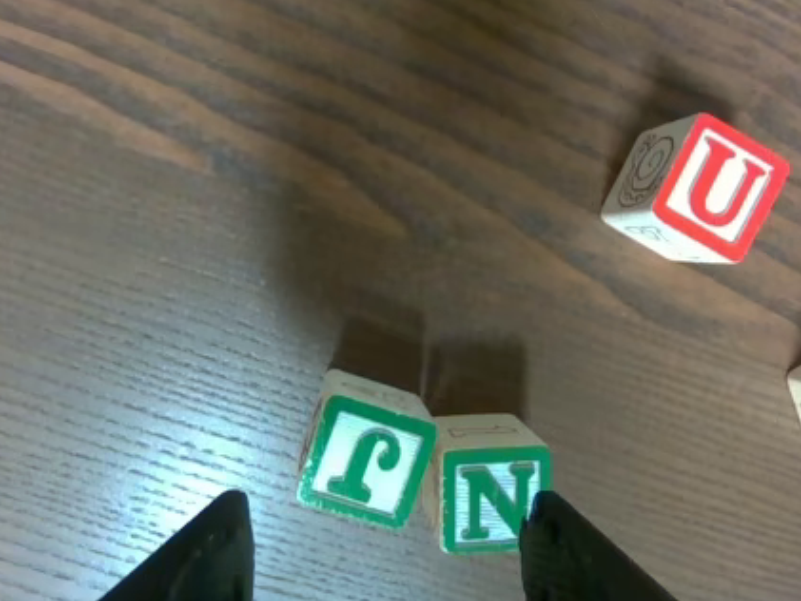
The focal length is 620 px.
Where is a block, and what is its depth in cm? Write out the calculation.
Pixel: (703, 177)
Edge pixels: (630, 155), (761, 226)
Apparent span = sqrt((761 - 630)**2 + (226 - 155)**2) = 149 px
True span ~ 4.0 cm
Distance from the camera = focal length * true span / apparent span = 620 * 4.0 / 149 = 16.6 cm
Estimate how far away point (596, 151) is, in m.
0.187
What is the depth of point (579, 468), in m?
0.197
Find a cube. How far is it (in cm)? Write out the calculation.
Pixel: (368, 449)
Edge pixels: (348, 516), (387, 387)
Apparent span = sqrt((387 - 348)**2 + (516 - 387)**2) = 135 px
True span ~ 3.5 cm
Distance from the camera = focal length * true span / apparent span = 620 * 3.5 / 135 = 16.1 cm
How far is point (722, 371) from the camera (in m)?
0.199
